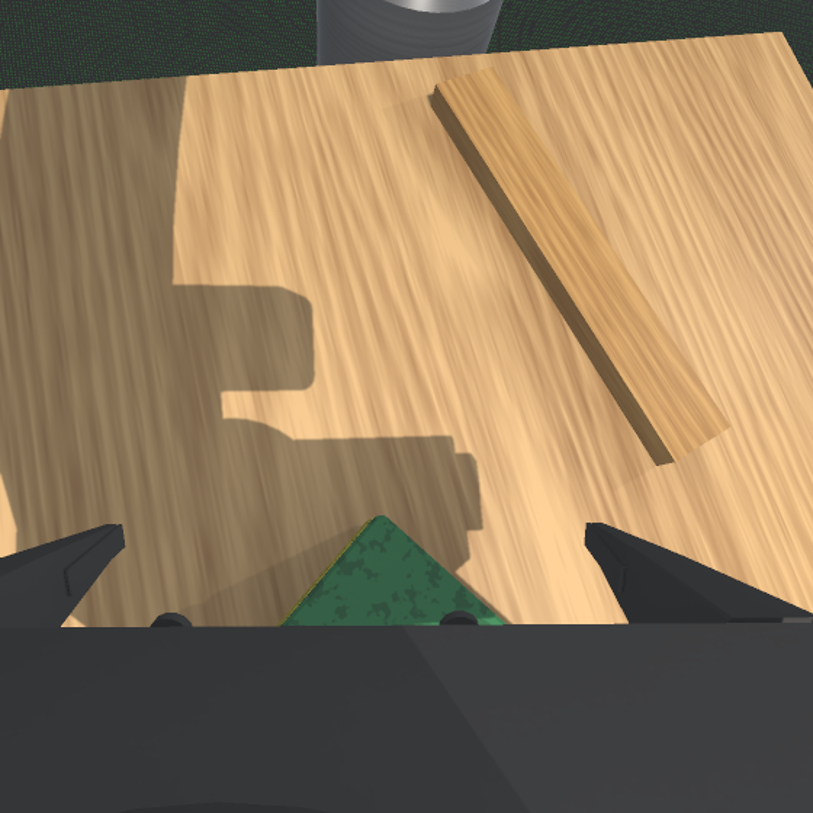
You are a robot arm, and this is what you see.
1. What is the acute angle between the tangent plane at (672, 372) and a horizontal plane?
0 degrees
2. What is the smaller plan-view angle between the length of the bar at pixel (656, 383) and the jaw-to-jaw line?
61 degrees
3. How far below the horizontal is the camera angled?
72 degrees
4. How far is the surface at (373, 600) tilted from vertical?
90 degrees
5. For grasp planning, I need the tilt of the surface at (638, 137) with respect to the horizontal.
0 degrees
